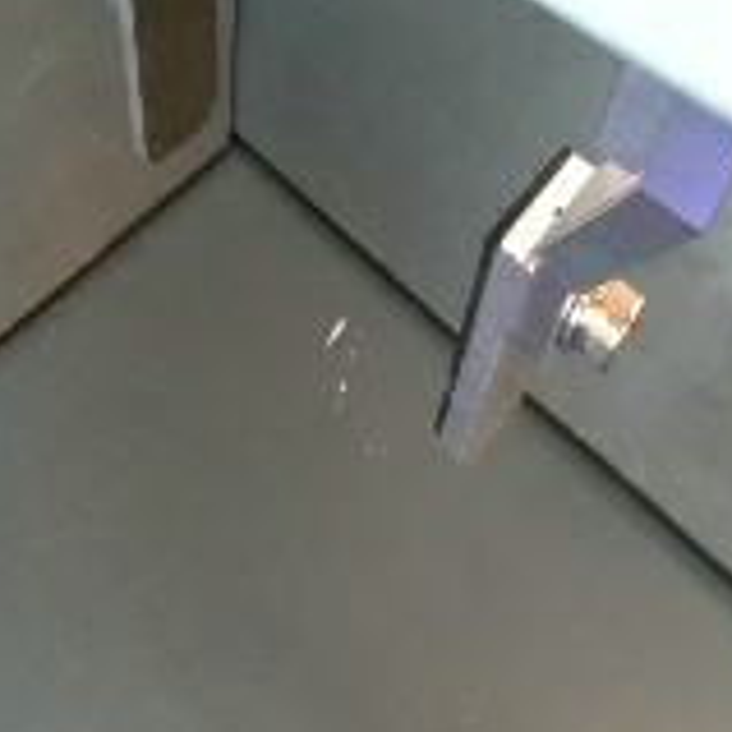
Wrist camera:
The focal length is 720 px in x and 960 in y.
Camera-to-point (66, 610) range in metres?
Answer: 0.290 meters
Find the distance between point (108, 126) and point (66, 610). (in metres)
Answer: 0.196 meters
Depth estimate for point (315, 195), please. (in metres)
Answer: 0.414 meters
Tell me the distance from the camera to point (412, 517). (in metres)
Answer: 0.332 meters
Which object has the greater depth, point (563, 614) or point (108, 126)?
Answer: point (108, 126)
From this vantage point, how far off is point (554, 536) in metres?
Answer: 0.337 meters
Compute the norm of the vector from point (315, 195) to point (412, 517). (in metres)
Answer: 0.157 meters
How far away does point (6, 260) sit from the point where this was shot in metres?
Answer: 0.344 meters
